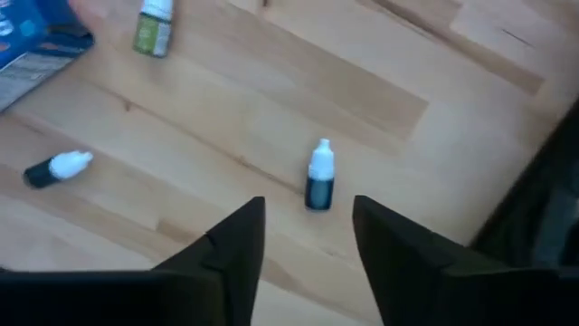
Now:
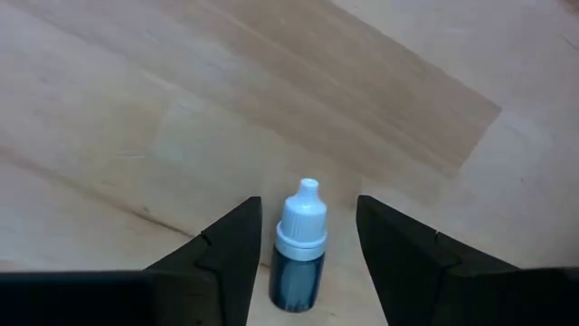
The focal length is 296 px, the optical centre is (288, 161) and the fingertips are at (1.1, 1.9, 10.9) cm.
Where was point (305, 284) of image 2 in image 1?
[323, 194]
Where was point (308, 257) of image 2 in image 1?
[325, 178]
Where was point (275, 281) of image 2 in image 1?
[308, 194]
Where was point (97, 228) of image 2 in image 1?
[216, 168]
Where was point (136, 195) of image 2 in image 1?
[238, 149]
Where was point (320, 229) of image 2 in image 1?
[331, 164]
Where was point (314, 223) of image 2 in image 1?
[327, 160]
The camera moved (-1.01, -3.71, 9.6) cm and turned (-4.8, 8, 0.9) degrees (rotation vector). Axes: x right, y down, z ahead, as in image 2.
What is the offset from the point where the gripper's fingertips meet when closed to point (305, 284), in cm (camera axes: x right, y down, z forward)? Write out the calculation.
In image 1: (323, 194)
Lens distortion: small
Corrected for the turn = (323, 194) rotated by (4.8, -8, -0.9) degrees = (282, 169)
Shift in y = 169 − 284 = -115 px
Pixels from centre = 169 − 161 = 8 px
Depth = (focal length × move down − pixels from centre × move ahead) ÷ shift = (296 × (-3.71) − 8 × 9.6) ÷ (-115) = (-1098.16 − 76.8) ÷ (-115) = -1174.96 ÷ (-115) = 10.2 cm
Right of the camera = (x − centre x) × depth ÷ focal length = (305 − 288) × 10.2 ÷ 296 = 0.6 cm
Down from the camera = (y − centre y) × depth ÷ focal length = (284 − 161) × 10.2 ÷ 296 = 4.2 cm
Offset = (right, down, depth) − fingertips = (0.6, 4.2, 10.2) − (1.1, 1.9, 10.9) = (-0.5, 2.3, -0.7) cm
Would the fingertips close on that exact spot? no
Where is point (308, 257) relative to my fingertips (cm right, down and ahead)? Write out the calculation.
In image 1: (325, 178)
Lens distortion: small
Corrected for the turn = (325, 178) rotated by (4.8, -8, -0.9) degrees = (284, 153)
Shift in y = 153 − 257 = -104 px
Pixels from centre = 153 − 161 = -8 px
Depth = (focal length × move down − pixels from centre × move ahead) ÷ shift = (296 × (-3.71) − (-8) × 9.6) ÷ (-104) = (-1098.16 − (-76.8)) ÷ (-104) = -1021.36 ÷ (-104) = 9.8 cm
Right of the camera = (x − centre x) × depth ÷ focal length = (308 − 288) × 9.8 ÷ 296 = 0.7 cm
Down from the camera = (y − centre y) × depth ÷ focal length = (257 − 161) × 9.8 ÷ 296 = 3.2 cm
Offset = (right, down, depth) − fingertips = (0.7, 3.2, 9.8) − (1.1, 1.9, 10.9) = (-0.4, 1.3, -1.1) cm
Would the fingertips close on that exact spot? yes
